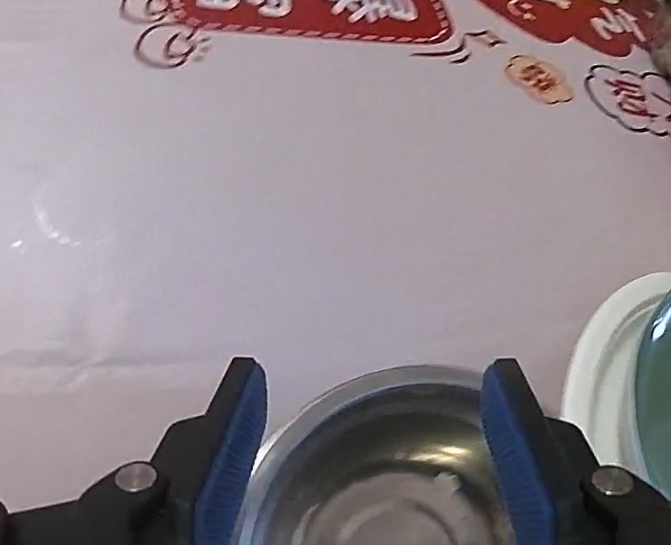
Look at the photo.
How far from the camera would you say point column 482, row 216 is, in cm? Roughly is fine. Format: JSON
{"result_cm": 31}
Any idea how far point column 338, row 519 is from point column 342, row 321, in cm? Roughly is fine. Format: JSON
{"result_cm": 9}
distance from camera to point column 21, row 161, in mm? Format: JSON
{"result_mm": 252}
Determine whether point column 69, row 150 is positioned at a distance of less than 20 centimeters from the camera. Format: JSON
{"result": false}
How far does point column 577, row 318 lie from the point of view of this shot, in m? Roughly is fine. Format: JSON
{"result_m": 0.29}
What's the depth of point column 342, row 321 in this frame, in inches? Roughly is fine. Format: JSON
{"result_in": 10}
